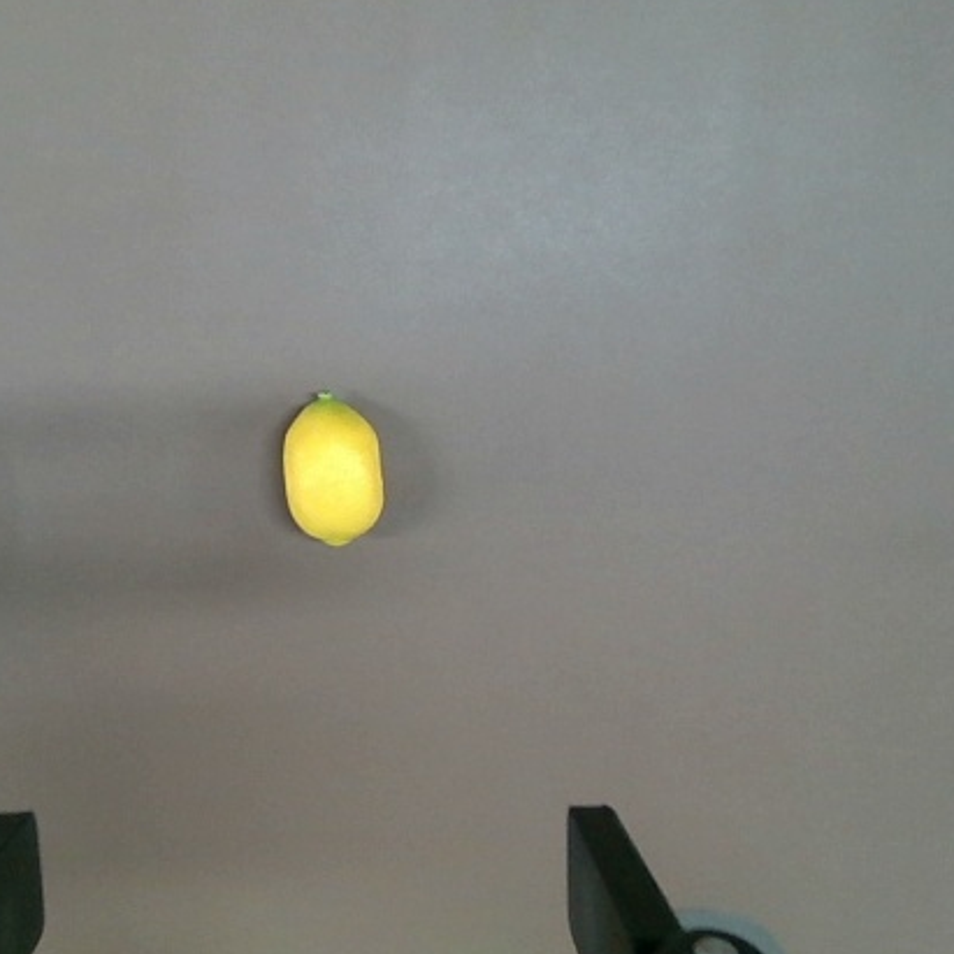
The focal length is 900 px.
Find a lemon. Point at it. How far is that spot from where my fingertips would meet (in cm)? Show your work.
Where the fingertips would meet: pixel (305, 820), depth ≈ 16.4 cm
Lemon: pixel (330, 444), depth ≈ 51.9 cm
Ahead = object depth − fingertip depth = 51.9 − 16.4 = 35.5 cm
Right of the fingertips ≈ -0.9 cm
Down from the fingertips ≈ -8.8 cm
Straight-line distance = √(ahead² + right² + down²) = √(35.5² + (-0.9)² + (-8.8)²) = 36.6 cm
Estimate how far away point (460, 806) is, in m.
0.632
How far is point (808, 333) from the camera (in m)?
0.555
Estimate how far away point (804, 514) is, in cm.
58.0
